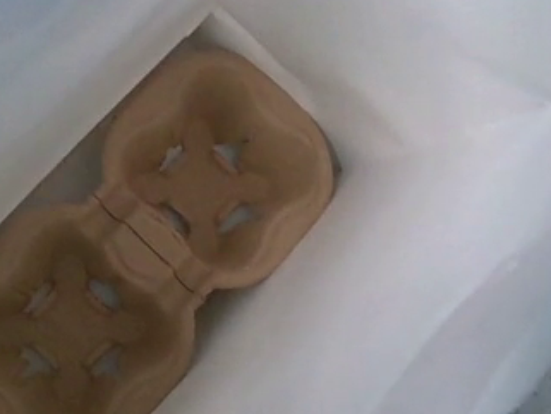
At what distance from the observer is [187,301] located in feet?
1.07

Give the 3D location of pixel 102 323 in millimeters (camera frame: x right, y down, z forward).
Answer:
(-88, 59, 331)

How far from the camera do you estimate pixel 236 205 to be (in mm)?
351

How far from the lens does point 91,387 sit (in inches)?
12.83

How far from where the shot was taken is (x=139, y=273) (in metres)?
0.32

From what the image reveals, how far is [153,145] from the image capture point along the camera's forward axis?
1.107ft

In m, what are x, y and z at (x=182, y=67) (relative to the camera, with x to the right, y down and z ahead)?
(-0.048, -0.071, 0.345)

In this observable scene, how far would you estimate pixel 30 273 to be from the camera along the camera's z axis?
317 mm

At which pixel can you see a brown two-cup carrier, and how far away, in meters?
[127, 258], 0.323 meters

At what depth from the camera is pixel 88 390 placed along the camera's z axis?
325 mm

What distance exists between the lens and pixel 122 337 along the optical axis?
1.087 ft
